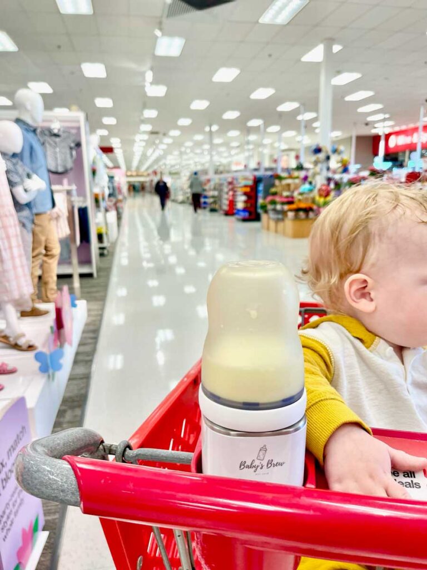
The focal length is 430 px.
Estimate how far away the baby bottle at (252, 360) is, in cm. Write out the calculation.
Edge pixels: (253, 260), (253, 480)
Physical span ≈ 24.7 cm
Span in pixels = 480 − 260 = 220 px
Distance = focal length × physical span ÷ span in pixels = 430 × 24.7 ÷ 220 = 48.3 cm
